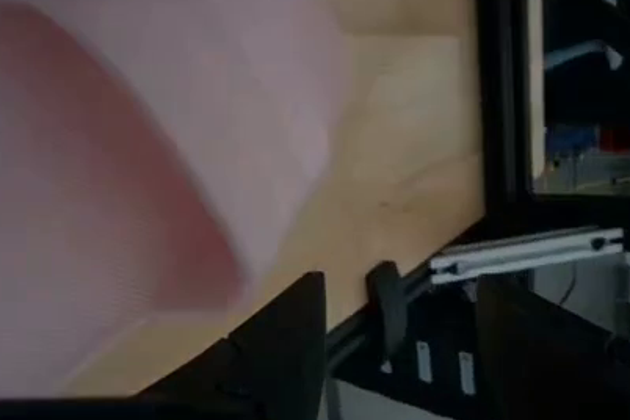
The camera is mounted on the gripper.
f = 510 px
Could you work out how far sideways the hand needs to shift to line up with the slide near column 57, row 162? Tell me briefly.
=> Roughly 7.9 cm left.
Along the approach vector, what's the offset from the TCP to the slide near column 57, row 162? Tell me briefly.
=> Approximately 1.5 cm.
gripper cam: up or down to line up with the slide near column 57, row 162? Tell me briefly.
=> Up, in the image.
